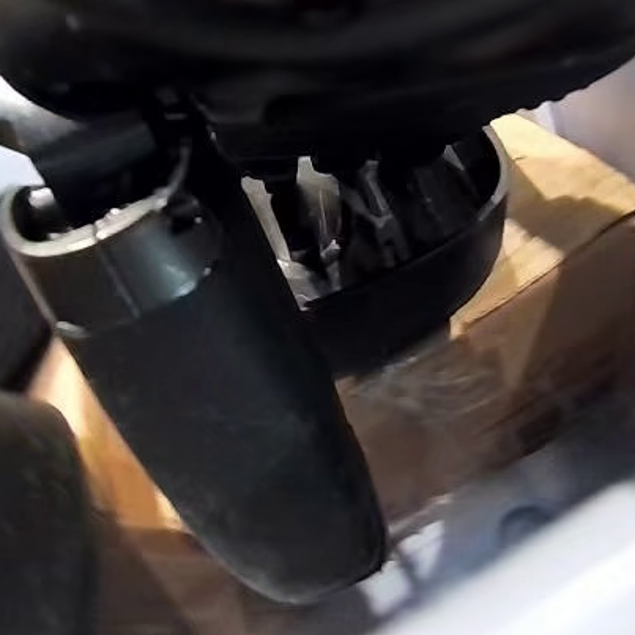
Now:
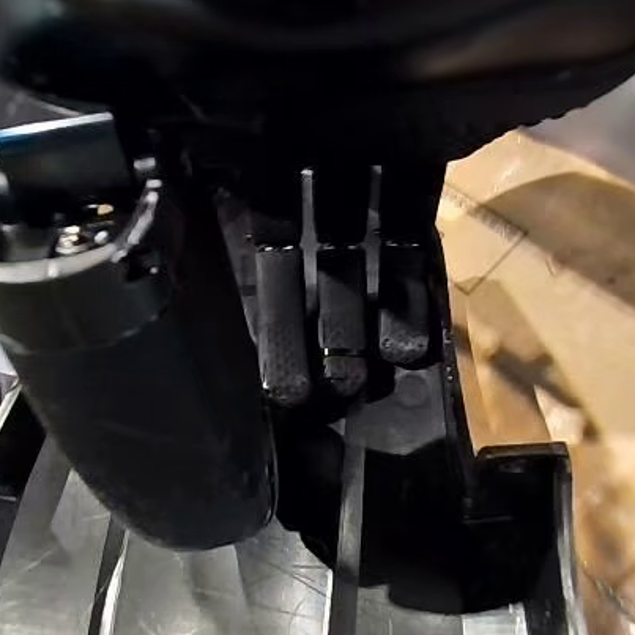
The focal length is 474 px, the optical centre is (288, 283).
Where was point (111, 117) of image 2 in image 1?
moved
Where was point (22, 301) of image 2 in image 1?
on the gripper
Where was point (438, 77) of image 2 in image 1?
on the gripper
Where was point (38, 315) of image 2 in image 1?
on the gripper
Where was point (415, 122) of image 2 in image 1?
on the gripper
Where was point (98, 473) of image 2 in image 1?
on the gripper
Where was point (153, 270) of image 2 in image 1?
on the gripper
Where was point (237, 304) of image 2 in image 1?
on the gripper
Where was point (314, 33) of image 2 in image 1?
on the gripper
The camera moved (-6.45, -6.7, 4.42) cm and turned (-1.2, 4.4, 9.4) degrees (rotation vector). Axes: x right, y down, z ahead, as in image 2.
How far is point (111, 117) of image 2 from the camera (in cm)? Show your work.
Match in image 1: it moved, so can't triangulate
Estimated depth: about 5.5 cm
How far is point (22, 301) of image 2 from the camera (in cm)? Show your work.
Match in image 1: it moves with the camera, so can't triangulate
Estimated depth: about 5.4 cm
